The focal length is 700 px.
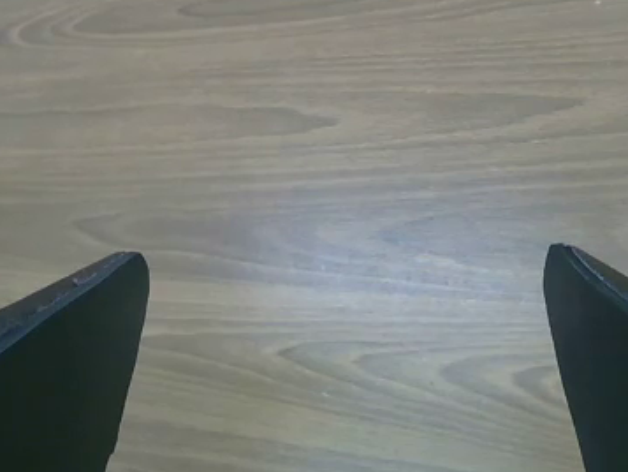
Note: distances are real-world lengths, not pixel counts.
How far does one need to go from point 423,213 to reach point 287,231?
80mm

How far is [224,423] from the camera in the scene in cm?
38.8

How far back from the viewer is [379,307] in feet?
1.175

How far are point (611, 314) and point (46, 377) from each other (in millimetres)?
87

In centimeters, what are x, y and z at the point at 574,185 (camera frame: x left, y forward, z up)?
(-12.4, 32.2, 2.4)

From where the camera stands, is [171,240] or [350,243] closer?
[350,243]

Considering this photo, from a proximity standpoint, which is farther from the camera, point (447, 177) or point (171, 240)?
point (171, 240)

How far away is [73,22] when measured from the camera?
508 millimetres

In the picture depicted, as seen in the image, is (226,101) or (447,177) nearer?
(447,177)

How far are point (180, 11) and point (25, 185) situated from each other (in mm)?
163

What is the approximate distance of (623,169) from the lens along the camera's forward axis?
313 millimetres

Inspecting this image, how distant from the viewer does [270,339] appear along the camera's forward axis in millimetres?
384

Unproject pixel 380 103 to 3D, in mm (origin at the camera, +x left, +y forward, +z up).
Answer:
(-37, 379, 73)

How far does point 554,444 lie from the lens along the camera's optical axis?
0.308 metres

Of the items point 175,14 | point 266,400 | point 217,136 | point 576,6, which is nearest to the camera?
point 576,6

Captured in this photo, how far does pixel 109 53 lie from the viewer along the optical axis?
48.4 cm

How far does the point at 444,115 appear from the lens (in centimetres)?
36.0

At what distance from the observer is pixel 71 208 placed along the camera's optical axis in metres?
0.472

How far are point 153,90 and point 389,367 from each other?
0.240m

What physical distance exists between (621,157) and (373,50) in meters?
0.149

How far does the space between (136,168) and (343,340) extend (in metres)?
0.184

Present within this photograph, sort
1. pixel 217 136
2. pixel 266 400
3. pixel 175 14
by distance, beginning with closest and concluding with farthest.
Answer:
1. pixel 266 400
2. pixel 217 136
3. pixel 175 14

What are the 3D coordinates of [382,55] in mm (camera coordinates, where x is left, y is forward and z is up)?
(-39, 384, 102)
